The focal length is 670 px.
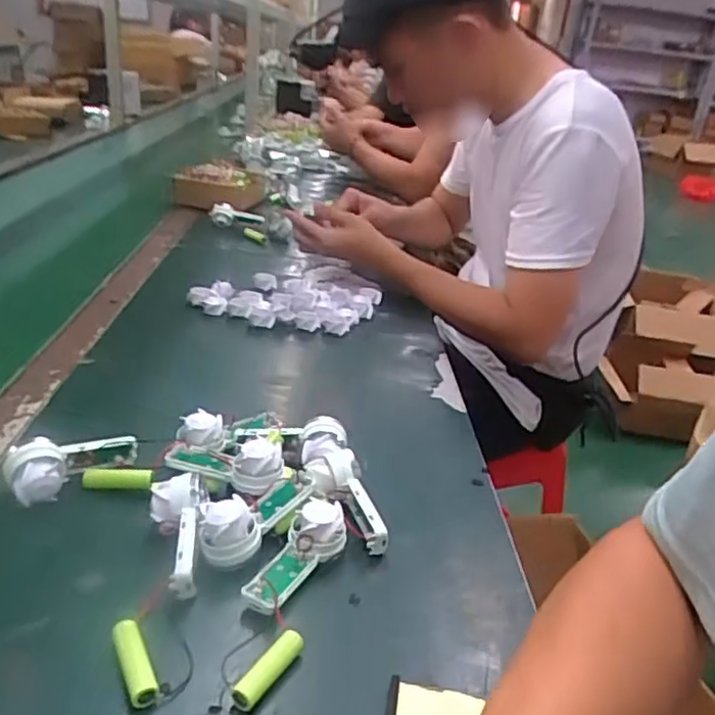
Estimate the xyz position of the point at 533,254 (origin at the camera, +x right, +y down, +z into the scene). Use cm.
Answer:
(22.3, -13.0, 85.3)

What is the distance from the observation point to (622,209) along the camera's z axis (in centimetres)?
90.2

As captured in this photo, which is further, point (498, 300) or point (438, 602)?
point (498, 300)

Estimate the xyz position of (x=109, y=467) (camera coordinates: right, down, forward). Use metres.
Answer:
(-0.190, 0.084, 0.516)

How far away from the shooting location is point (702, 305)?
234.3cm

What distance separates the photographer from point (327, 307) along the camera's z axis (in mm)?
844

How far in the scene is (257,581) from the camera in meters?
0.427

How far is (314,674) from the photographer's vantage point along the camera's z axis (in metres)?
0.388

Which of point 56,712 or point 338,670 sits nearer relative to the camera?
point 56,712

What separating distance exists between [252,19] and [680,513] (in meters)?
2.015

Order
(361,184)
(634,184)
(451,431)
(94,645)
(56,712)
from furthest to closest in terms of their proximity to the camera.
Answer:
1. (361,184)
2. (634,184)
3. (451,431)
4. (94,645)
5. (56,712)

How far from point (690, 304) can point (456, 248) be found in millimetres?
1199

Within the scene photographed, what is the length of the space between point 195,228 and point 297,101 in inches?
62.76

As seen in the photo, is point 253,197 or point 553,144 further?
point 253,197

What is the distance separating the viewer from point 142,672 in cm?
36.5

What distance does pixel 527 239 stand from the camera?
2.778 ft

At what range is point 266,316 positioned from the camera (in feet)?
2.628

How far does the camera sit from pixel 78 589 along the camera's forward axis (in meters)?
0.425

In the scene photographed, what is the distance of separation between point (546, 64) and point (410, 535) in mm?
697

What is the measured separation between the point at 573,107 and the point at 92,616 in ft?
2.503

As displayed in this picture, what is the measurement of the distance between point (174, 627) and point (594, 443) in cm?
171.4

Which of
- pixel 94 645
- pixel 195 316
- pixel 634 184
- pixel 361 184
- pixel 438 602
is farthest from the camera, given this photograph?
pixel 361 184

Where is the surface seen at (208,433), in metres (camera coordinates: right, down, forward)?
(-0.120, 0.061, 0.543)
